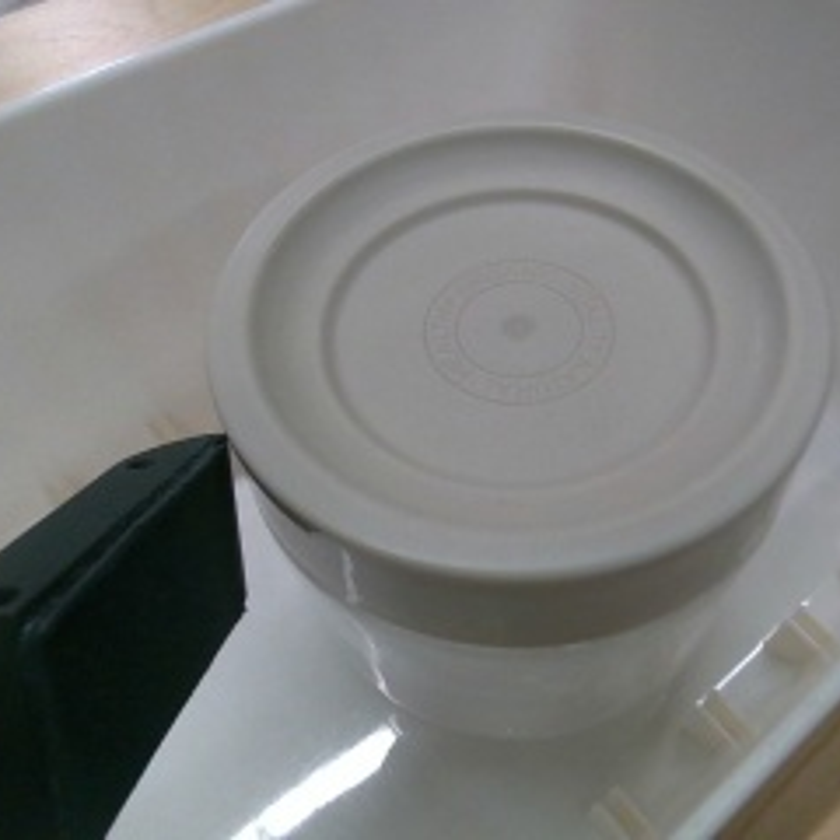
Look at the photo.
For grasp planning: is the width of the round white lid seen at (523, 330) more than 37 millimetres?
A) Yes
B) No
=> A
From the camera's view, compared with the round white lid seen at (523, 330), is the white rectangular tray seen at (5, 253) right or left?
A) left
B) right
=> A
